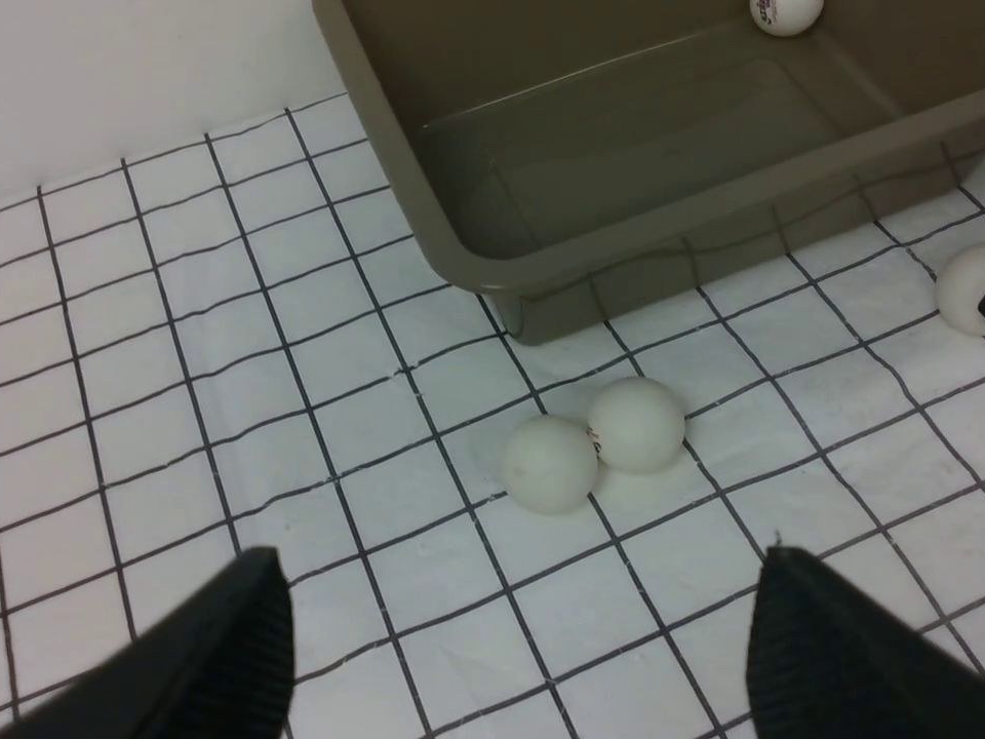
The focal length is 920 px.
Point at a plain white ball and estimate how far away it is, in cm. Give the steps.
Position in the image: (635, 414)
Edge pixels: (588, 425), (685, 425)
Apparent size = 685 - 588 = 97 px
Physical size: about 3.9 cm
Distance = focal length * physical size / apparent size = 920 * 3.9 / 97 = 37.0 cm
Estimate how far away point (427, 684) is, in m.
0.348
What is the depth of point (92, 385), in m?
0.439
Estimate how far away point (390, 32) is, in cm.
47.9
